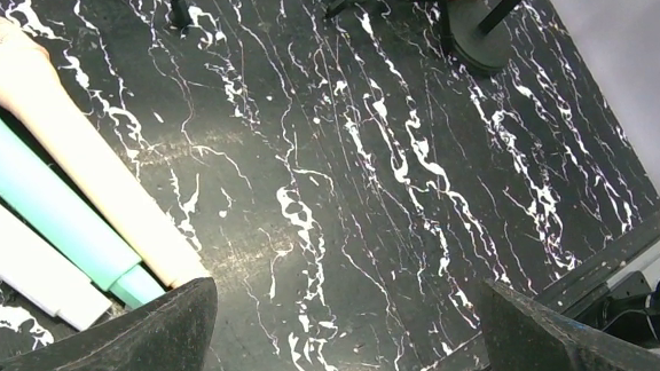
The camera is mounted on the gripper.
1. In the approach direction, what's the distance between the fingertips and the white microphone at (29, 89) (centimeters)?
In the gripper's forward direction, the gap from the tips to the white microphone at (29, 89) measures 18.0 cm.
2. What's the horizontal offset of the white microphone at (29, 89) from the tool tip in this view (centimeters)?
The side offset from the fingertips to the white microphone at (29, 89) works out to 21.2 cm left.
